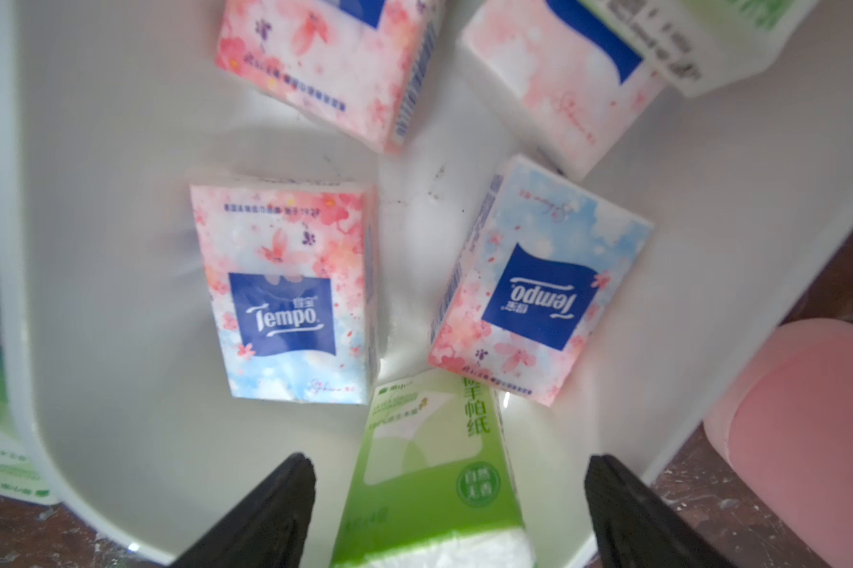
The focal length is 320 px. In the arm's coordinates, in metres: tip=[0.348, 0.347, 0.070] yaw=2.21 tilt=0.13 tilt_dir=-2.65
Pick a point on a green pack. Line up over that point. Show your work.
Green pack: pixel (432, 497)
Going straight down, the gripper lands at: (450, 415)
Error right in the picture ≈ -0.005 m
Error up in the picture ≈ -0.009 m
Picture right, in the arm's axes = (cos(yaw), sin(yaw)) = (cos(2.21), sin(2.21)) = (-0.597, 0.803)
Picture up, in the arm's axes = (-sin(yaw), cos(yaw)) = (-0.803, -0.597)
Move = error right × picture right + error up × picture up = -0.005 × (-0.597, 0.803) + (-0.009) × (-0.803, -0.597) = (0.010, 0.001) m
Target = tip + move = (0.348, 0.347) + (0.010, 0.001) = (0.358, 0.348) m
Distance to move = √(0.010² + 0.001²) = 0.010 m
Lined up to begin with (within 0.02 m)? 0.010 < 0.02, so yes
